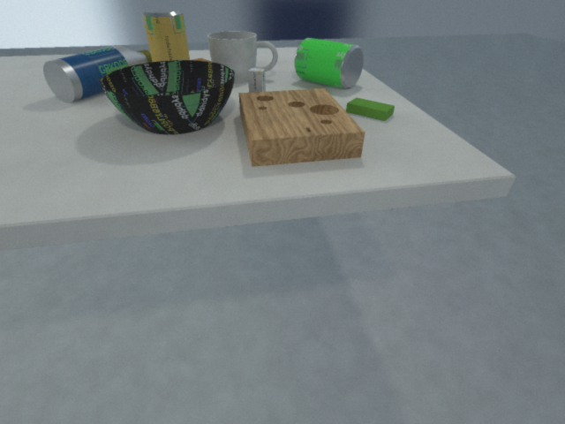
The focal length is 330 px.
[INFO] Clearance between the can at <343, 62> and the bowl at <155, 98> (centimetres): 17.5
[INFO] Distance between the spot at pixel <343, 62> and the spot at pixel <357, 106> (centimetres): 11.3
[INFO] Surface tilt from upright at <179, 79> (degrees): 28
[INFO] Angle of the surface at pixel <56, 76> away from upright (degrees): 0
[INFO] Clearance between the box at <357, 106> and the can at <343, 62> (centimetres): 6.9
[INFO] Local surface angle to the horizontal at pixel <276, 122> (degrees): 0
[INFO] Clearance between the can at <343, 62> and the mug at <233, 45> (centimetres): 3.4
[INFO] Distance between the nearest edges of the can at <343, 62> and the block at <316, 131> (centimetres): 8.7
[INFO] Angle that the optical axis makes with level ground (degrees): 37
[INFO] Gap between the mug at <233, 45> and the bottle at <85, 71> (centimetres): 12.1
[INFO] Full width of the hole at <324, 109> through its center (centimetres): 3.8
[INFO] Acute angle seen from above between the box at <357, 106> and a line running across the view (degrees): 36
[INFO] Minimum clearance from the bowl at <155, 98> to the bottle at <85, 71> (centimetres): 9.8
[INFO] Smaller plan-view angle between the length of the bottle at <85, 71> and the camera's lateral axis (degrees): 64
